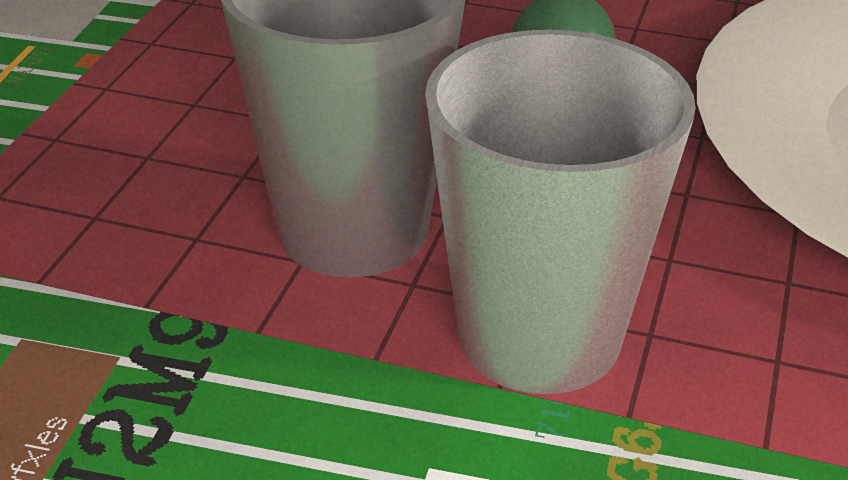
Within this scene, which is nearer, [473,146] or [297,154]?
[473,146]

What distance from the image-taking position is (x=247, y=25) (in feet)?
1.184

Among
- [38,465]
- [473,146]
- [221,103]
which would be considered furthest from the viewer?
[221,103]

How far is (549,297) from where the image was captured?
0.347m

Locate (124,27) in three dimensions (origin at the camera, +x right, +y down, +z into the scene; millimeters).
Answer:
(-134, -95, 557)

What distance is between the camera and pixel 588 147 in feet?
1.259

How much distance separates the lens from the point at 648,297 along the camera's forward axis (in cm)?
41.3

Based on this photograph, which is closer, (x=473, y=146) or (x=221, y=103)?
(x=473, y=146)

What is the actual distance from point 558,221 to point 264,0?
0.457 ft

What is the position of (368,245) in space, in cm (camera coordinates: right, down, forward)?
(-1.8, 0.2, 41.0)

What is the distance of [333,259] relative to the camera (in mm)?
415

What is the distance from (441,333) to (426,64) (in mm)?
87

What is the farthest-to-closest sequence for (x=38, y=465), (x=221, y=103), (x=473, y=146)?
(x=221, y=103)
(x=38, y=465)
(x=473, y=146)

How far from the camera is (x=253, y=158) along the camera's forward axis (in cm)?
47.5

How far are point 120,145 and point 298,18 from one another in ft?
0.345

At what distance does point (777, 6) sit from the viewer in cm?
53.7

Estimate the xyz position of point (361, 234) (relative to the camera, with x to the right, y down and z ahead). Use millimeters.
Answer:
(-20, -2, 406)

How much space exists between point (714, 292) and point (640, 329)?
0.108 feet

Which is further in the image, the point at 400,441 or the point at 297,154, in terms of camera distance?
the point at 297,154

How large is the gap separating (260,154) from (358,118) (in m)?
0.048

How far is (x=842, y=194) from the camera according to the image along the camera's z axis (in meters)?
0.444

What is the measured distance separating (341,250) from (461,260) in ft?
0.218

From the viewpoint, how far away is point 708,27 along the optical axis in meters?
0.558
